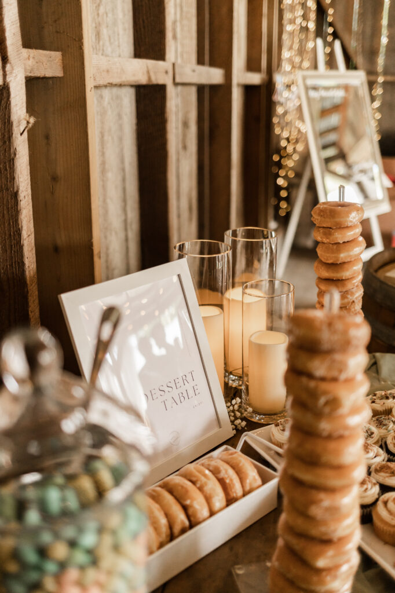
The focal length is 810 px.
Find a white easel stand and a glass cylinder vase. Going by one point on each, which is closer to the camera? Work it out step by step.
White easel stand: pixel (307, 178), depth ≈ 316.1 cm
Glass cylinder vase: pixel (244, 271), depth ≈ 139.9 cm
Comparison: 139.9 < 316.1
Answer: glass cylinder vase
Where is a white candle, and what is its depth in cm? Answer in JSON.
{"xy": [237, 324], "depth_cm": 134.5}
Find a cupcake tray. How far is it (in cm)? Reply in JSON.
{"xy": [263, 445], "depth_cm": 116.0}
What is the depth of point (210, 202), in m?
2.239
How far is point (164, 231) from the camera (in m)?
1.742
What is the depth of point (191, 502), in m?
0.992
